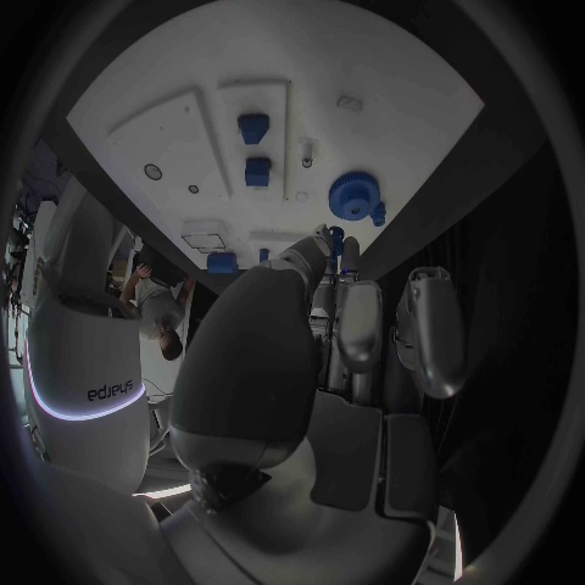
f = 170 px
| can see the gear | Yes. |
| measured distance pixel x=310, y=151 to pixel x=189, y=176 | 12.6 centimetres. |
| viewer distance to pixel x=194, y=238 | 22.5 centimetres. |
